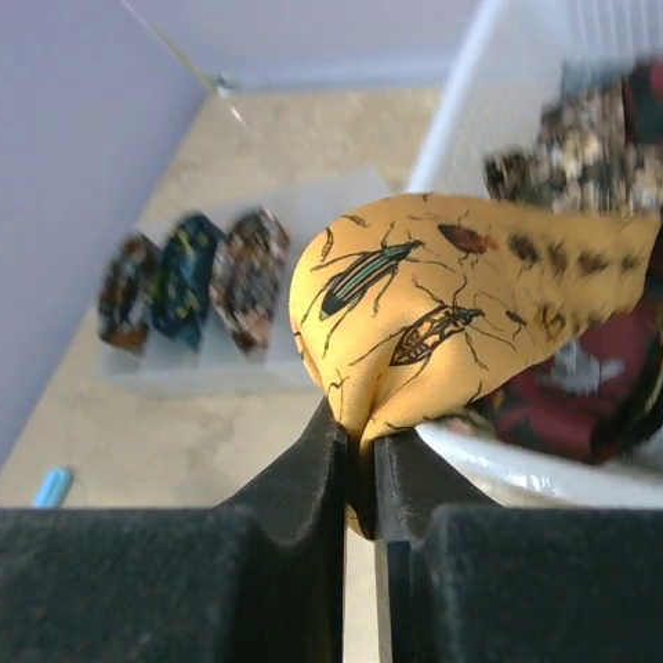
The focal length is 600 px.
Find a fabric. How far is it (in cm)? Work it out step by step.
Location: (252, 249)
Opposite edges: (232, 339), (262, 208)
Size in pixels = √((262 − 232)² + (339 − 208)²) = 134 px
True size ≈ 11.3 cm
Depth = focal length × true size ÷ size in pixels = 600 × 11.3 ÷ 134 = 50.6 cm
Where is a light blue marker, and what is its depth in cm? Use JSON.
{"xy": [57, 482], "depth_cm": 59.5}
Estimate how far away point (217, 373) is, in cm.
49.5
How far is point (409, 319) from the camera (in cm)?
11.4
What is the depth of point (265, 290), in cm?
47.8
